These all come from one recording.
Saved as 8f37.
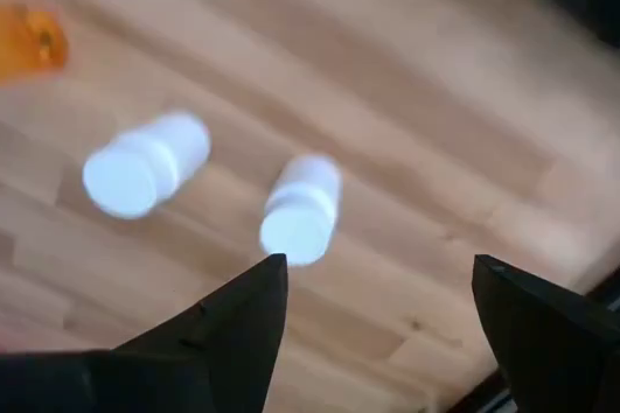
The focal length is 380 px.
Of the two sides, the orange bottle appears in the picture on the left.
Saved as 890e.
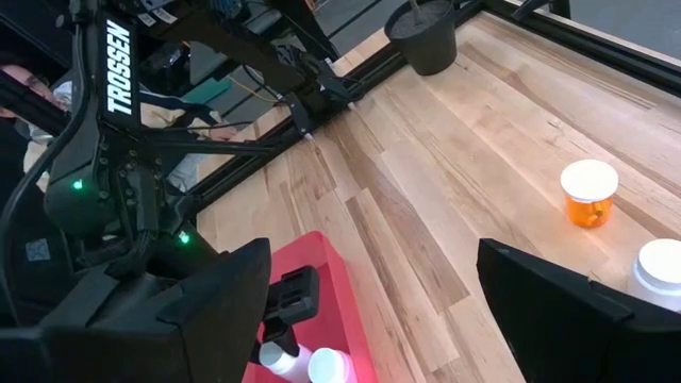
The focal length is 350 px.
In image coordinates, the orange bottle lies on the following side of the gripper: right.
